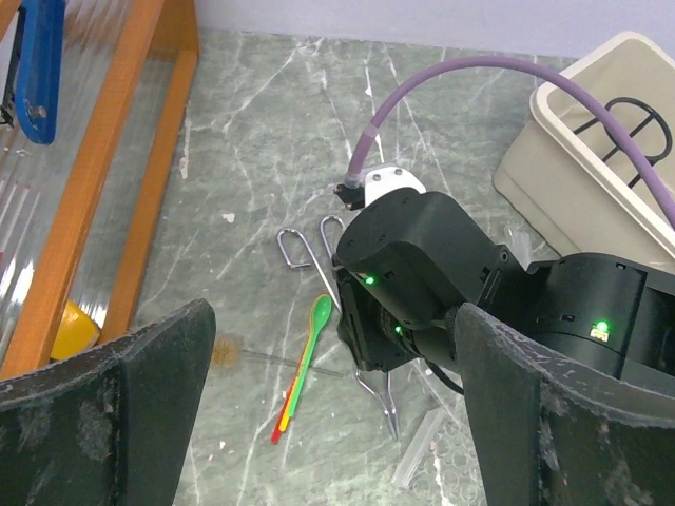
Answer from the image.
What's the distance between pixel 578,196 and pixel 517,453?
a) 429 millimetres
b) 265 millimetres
a)

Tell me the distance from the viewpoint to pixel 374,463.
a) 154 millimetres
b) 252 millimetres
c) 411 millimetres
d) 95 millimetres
c)

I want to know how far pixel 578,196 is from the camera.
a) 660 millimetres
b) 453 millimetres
b)

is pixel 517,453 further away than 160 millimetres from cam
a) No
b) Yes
a)

